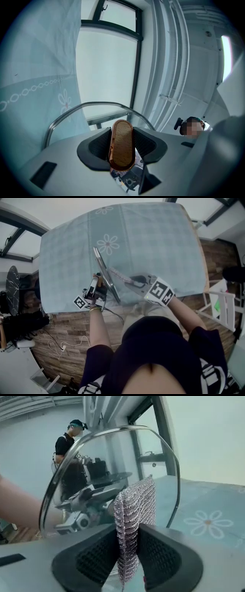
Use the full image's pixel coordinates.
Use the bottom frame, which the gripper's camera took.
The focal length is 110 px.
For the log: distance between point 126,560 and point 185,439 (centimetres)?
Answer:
about 128.6 cm
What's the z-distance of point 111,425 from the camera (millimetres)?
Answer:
about 2211 mm
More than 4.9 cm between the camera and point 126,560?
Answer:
yes
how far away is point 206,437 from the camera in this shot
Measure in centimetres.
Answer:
about 75.6 cm
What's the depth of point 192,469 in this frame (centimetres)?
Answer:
about 106.5 cm
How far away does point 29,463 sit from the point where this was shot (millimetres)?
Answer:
about 2439 mm
